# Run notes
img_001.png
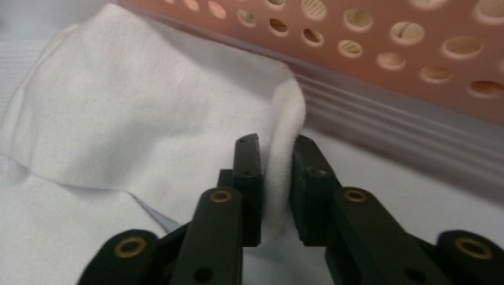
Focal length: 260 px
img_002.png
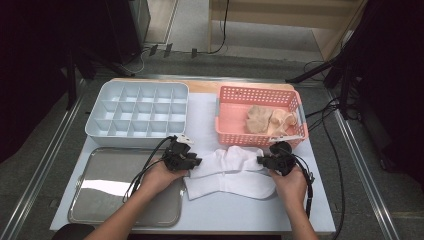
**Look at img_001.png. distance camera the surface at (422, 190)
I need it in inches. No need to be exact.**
4 in

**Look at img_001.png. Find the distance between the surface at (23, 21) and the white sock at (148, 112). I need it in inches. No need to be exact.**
6 in

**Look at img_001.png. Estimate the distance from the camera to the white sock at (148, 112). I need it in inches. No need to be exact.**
4 in

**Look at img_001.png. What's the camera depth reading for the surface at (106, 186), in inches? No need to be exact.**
4 in

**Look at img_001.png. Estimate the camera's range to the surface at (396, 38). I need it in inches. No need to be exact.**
3 in

